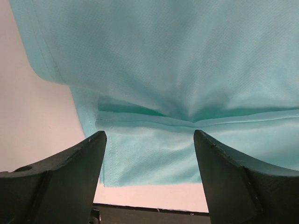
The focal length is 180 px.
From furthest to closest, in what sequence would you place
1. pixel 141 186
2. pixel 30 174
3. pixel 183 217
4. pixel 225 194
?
pixel 183 217 → pixel 141 186 → pixel 225 194 → pixel 30 174

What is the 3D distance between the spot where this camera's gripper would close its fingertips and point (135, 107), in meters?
0.034

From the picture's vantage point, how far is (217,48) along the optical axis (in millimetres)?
143

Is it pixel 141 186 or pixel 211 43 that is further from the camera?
pixel 141 186

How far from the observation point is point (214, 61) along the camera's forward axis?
14.9 centimetres

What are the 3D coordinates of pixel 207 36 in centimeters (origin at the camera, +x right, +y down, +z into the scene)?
(4.3, -5.9, 13.9)

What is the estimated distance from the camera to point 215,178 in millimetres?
101

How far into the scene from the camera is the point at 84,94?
165 millimetres

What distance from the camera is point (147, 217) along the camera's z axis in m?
0.267

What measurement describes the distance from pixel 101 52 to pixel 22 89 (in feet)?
0.279

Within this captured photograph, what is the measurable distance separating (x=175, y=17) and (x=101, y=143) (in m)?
0.108

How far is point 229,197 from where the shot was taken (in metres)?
0.084

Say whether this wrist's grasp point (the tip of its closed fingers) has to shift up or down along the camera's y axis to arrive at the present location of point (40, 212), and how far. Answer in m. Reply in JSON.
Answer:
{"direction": "down", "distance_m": 0.019}

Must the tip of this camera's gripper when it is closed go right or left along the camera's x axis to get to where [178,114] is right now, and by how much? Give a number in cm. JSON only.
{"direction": "right", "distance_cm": 2.8}

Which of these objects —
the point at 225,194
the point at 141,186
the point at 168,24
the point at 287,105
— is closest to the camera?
the point at 225,194

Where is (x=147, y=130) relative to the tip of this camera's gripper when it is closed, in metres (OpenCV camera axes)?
(-0.002, -0.001, 0.034)

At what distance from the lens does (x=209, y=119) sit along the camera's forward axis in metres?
0.177

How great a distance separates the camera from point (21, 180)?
5.4cm

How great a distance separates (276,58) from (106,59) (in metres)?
0.138

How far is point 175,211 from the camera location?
26.2 cm

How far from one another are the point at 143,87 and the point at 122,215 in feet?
0.670

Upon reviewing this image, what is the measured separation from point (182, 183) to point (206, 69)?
14.8 centimetres

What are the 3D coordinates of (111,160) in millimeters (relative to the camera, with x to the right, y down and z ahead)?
(-45, 54, 207)

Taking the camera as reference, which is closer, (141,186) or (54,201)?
(54,201)

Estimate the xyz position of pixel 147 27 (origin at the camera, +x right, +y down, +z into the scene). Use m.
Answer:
(-0.003, -0.064, 0.135)

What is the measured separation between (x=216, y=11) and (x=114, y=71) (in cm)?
9.0

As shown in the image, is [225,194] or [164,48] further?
[164,48]
